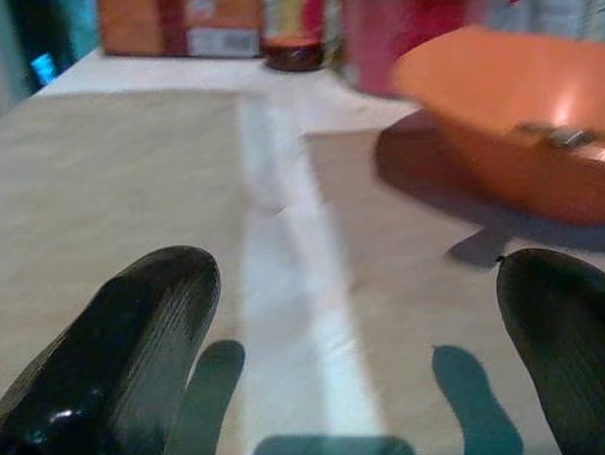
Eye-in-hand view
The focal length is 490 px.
Operator: If I'm looking through this camera, how far away is the bowl at 546,129? In mm, please. Digits only.
Robot: 153
Operator: distance from the bowl at 546,129 to point 101,241? In mm, please. Digits only.
Robot: 180
Operator: Which is at less depth: point 245,81 or point 348,392?
Robot: point 348,392
Operator: Is it the case that point 101,241 lies farther from the camera than point 406,181?
Robot: No
Operator: Which is the more faraway one, point 313,193 or point 379,144?
Robot: point 379,144
